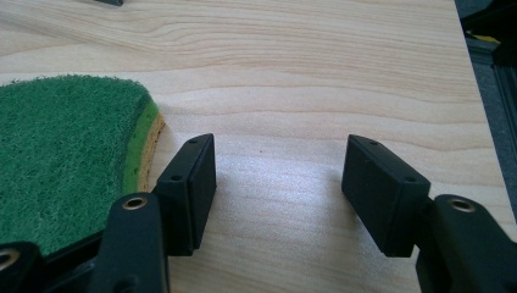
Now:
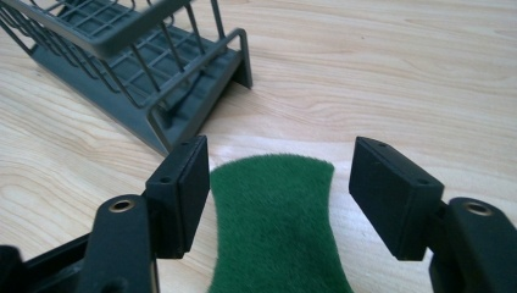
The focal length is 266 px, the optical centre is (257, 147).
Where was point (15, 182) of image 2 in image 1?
out of view
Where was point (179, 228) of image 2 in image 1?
on the gripper
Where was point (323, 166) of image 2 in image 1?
[127, 87]
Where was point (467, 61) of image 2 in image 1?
out of view
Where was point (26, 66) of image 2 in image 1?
out of view
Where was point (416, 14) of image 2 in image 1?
out of view
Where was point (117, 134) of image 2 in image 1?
out of view
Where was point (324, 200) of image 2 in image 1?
[115, 134]
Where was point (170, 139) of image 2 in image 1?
out of view
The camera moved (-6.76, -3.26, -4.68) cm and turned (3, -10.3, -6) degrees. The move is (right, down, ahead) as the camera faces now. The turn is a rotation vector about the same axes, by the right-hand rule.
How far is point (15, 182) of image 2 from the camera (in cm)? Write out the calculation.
Match in image 1: out of view, so can't triangulate
Depth ≈ 20.4 cm
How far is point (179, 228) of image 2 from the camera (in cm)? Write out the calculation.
Match in image 1: it moves with the camera, so can't triangulate
Depth ≈ 7.5 cm
